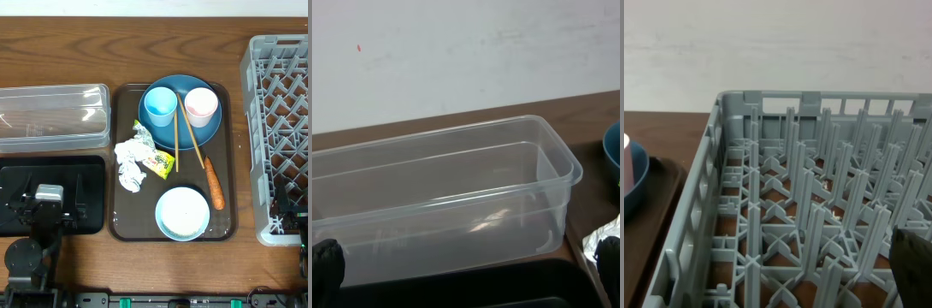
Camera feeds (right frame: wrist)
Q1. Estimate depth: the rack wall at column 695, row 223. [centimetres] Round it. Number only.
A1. 23

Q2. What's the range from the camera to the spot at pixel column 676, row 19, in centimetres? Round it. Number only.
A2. 50

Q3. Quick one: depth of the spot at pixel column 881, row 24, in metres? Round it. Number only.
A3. 0.53

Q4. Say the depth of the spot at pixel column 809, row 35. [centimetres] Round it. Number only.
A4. 53

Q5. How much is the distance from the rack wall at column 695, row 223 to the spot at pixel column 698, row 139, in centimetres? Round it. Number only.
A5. 29

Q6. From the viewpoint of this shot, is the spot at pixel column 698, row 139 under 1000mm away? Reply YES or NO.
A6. YES.

